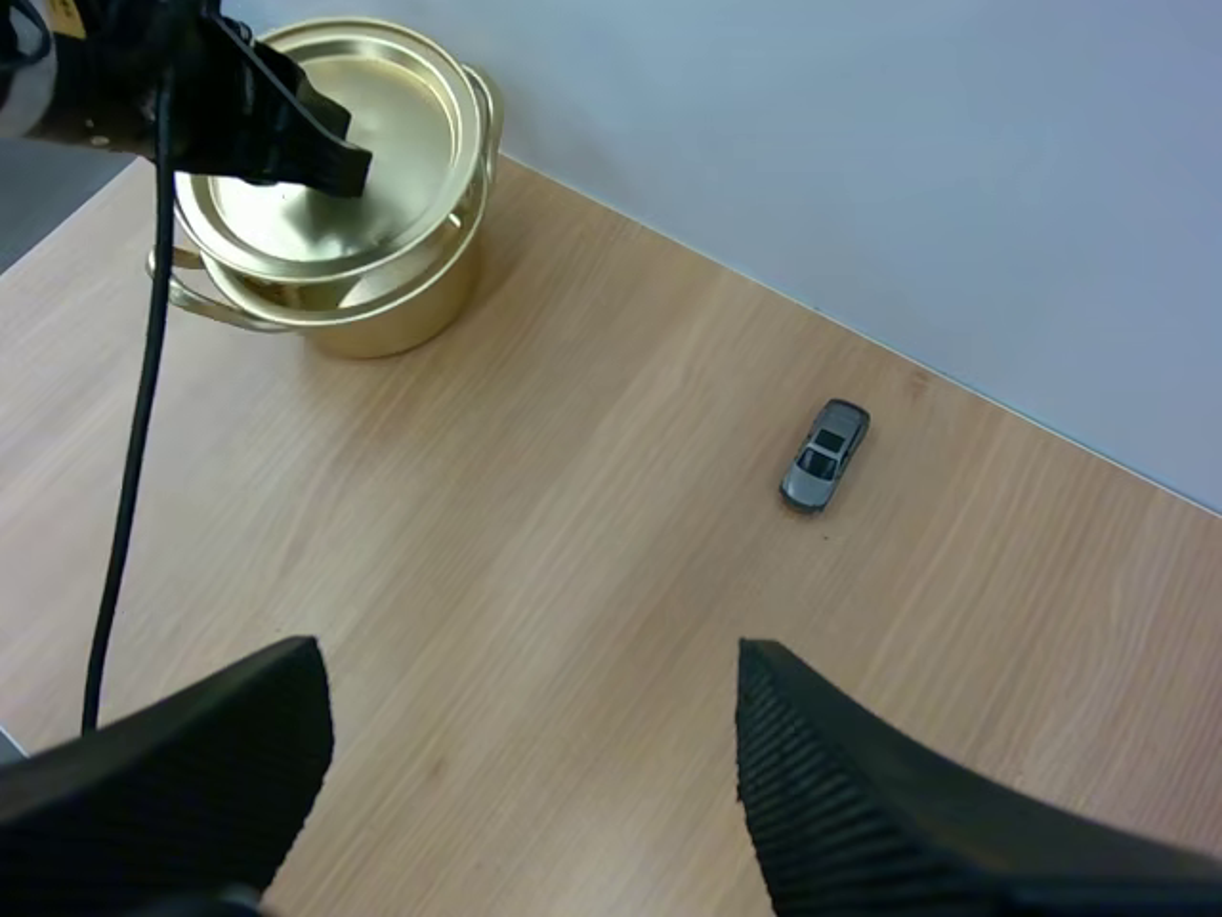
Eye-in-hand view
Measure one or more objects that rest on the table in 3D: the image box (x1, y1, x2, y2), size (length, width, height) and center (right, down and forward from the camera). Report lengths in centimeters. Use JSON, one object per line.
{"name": "gray toy car", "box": [781, 399, 871, 512], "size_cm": [6.4, 2.6, 2.1], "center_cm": [11.4, 0.0, 39.6]}

